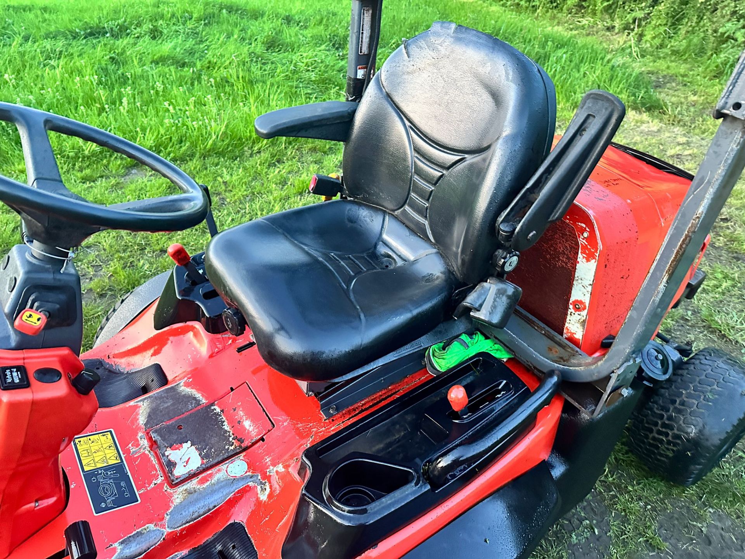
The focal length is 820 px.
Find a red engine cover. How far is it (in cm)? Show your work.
Location: (600, 250)
Edge pixels: (551, 328), (654, 167)
Span in pixels = √((654 − 551)² + (328 − 167)²) = 191 px
Actual span ≈ 38.4 cm
Distance from the camera = focal length × actual span / span in pixels = 820 × 38.4 / 191 = 164.9 cm
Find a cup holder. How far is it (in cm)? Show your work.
Location: (363, 483)
Edge pixels: (325, 492), (413, 472)
Span in pixels = √((413 − 325)² + (492 − 472)²) = 90 px
Actual span ≈ 16.7 cm
Distance from the camera = focal length × actual span / span in pixels = 820 × 16.7 / 90 = 152.2 cm
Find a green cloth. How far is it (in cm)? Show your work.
Location: (464, 350)
Edge pixels: (429, 355), (500, 345)
Span in pixels = √((500 − 429)² + (355 − 345)²) = 72 px
Actual span ≈ 15.1 cm
Distance from the camera = focal length × actual span / span in pixels = 820 × 15.1 / 72 = 172.0 cm
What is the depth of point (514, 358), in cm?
176.5
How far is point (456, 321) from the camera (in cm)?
170.7
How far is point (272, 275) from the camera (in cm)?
161.5
